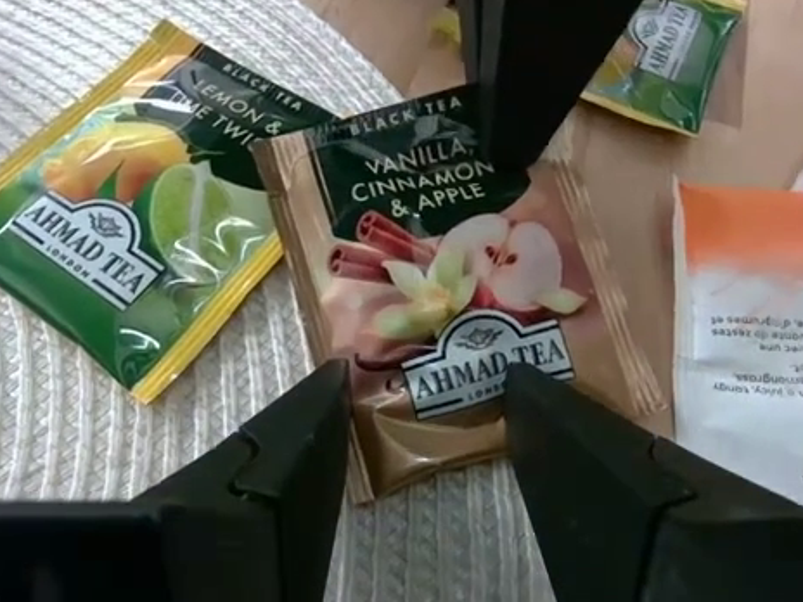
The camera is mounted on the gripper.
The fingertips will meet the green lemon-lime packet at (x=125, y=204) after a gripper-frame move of 6.5 centimetres left, 3.3 centimetres up and 2.0 centimetres forward.
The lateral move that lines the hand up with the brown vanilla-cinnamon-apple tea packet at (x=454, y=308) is 0.3 centimetres right.
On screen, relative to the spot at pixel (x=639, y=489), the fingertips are higher.
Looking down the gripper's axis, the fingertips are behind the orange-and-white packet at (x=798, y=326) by 0.9 centimetres.
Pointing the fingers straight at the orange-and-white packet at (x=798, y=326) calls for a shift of 7.5 centimetres right and 1.0 centimetres up.
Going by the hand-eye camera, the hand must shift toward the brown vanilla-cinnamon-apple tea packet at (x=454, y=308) up.
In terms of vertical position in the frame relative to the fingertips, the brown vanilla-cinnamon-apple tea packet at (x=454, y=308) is further up.
